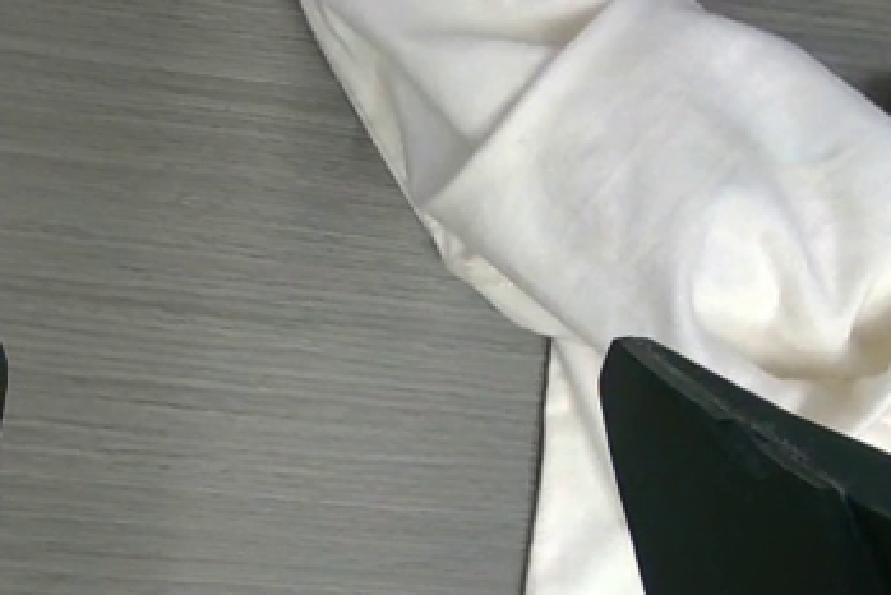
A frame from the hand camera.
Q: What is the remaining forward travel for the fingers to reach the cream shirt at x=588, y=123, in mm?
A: 99
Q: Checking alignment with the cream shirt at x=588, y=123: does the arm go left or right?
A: right
